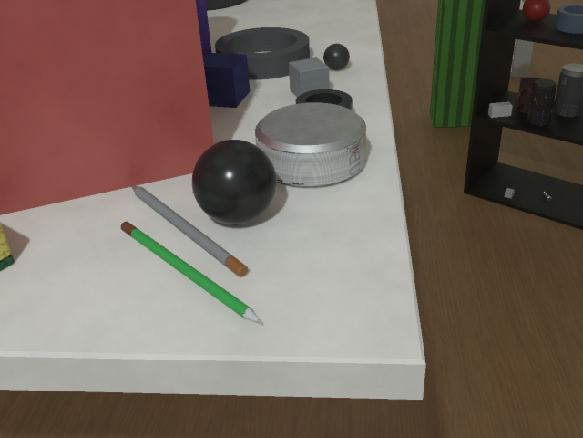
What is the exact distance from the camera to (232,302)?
0.357 meters

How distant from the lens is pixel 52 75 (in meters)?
0.425

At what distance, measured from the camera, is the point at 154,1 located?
0.425 metres

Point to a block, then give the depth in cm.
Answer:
[226, 78], 58.8 cm

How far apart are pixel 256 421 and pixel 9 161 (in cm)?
102.7

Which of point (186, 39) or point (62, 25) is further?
point (186, 39)

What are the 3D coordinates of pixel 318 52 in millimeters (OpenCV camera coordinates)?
(31, -189, 725)

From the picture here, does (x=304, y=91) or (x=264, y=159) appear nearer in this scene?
(x=264, y=159)

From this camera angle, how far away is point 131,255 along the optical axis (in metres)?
0.411

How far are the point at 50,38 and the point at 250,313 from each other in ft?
0.736

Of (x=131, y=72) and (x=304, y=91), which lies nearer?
(x=131, y=72)

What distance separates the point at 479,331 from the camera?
1540 mm

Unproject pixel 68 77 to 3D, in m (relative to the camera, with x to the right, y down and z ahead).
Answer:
(-0.150, -0.095, 0.430)

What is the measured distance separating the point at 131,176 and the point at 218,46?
0.258 metres

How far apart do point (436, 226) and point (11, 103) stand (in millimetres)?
1626

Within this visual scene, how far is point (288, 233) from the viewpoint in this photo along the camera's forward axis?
16.67 inches

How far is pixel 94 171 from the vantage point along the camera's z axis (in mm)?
469

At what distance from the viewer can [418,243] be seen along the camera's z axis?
1.857m
